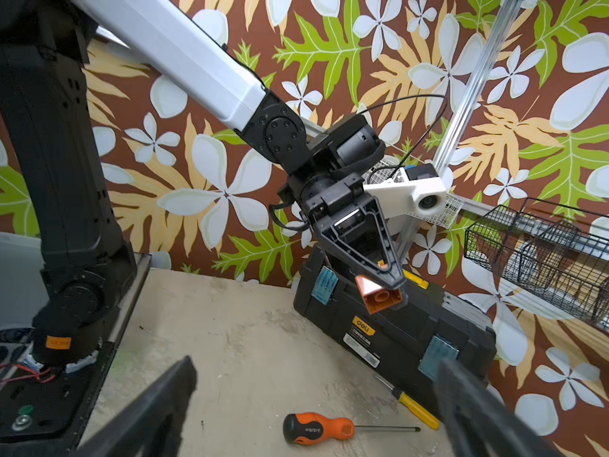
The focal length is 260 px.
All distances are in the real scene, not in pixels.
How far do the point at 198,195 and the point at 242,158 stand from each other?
132 mm

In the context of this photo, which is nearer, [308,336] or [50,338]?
[50,338]

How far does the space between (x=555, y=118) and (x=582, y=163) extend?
0.125m

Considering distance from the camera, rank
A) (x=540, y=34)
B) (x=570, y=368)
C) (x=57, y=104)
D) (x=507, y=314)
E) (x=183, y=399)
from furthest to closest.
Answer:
(x=540, y=34) > (x=507, y=314) > (x=570, y=368) > (x=57, y=104) > (x=183, y=399)

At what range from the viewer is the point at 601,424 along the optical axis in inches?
16.74

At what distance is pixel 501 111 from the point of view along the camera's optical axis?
2.252 ft

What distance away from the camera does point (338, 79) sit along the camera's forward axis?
63.0cm

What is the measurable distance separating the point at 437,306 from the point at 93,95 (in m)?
0.750

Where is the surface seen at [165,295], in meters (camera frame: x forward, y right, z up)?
(0.525, -0.278, -0.126)

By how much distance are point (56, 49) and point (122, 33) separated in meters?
0.058

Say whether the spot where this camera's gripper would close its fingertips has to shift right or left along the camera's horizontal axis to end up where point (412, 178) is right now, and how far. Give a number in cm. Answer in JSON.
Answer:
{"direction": "right", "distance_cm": 11.0}

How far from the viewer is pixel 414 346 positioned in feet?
1.581

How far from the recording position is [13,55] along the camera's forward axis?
22.5 cm

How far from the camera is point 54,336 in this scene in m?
0.299

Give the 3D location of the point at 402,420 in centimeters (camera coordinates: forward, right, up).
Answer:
(44.8, 17.3, -31.6)

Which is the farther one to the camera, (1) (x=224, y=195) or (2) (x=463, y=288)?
(2) (x=463, y=288)

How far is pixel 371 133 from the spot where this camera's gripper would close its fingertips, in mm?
283

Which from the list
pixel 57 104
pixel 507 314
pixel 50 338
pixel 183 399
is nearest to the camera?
pixel 183 399

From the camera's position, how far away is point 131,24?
0.805 feet

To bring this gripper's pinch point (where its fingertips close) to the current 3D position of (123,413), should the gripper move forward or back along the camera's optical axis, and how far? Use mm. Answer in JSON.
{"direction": "back", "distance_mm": 25}

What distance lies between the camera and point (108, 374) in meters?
0.349

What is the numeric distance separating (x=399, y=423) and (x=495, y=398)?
46.9cm

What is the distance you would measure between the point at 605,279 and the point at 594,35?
1.624 ft

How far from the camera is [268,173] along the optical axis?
2.148ft

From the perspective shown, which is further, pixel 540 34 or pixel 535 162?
pixel 540 34

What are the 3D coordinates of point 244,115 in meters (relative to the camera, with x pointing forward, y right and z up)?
(0.276, -0.064, 0.113)

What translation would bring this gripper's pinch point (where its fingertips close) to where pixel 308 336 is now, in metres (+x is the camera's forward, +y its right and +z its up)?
(0.477, 0.007, -0.173)
